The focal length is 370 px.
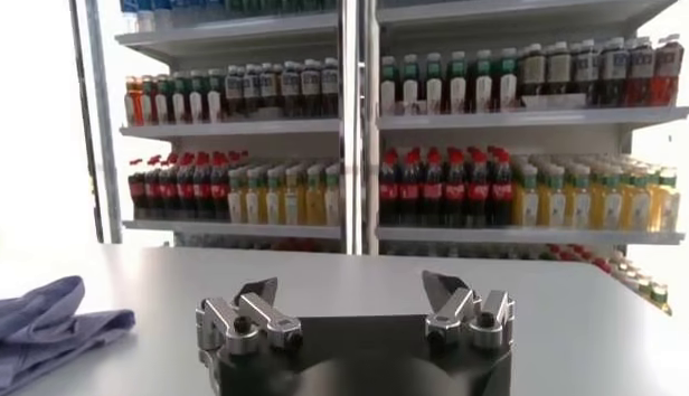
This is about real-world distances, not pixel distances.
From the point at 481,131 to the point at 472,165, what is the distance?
34.8 centimetres

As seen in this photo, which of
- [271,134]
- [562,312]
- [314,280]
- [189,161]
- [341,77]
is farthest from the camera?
[271,134]

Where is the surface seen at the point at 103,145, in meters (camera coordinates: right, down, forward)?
(-1.407, -0.303, 2.146)

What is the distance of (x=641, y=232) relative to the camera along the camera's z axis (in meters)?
1.06

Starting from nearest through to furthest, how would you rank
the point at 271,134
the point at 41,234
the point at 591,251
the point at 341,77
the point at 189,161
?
1. the point at 341,77
2. the point at 591,251
3. the point at 189,161
4. the point at 271,134
5. the point at 41,234

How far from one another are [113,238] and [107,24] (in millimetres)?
1227

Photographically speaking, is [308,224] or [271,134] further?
[271,134]

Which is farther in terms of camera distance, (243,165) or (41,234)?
(41,234)

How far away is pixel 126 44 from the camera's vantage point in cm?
142.2

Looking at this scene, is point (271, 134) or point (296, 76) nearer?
point (296, 76)

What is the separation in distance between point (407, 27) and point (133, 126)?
1.07 m

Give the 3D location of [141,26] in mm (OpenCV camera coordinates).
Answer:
(-775, -654, 1409)

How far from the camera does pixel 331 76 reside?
1254 mm

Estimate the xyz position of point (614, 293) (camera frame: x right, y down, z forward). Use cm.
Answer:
(39.8, 14.1, 54.2)

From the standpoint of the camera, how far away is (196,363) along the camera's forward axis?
1.299ft

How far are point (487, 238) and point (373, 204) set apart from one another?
37.3cm

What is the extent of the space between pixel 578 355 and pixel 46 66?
2840 mm

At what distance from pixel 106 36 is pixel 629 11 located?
7.946 feet

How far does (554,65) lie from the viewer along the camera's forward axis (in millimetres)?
1094

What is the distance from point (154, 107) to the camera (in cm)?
141.3

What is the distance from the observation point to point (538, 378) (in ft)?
1.19

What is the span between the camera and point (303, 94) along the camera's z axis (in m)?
1.29

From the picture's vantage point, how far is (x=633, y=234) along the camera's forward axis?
1.06 metres
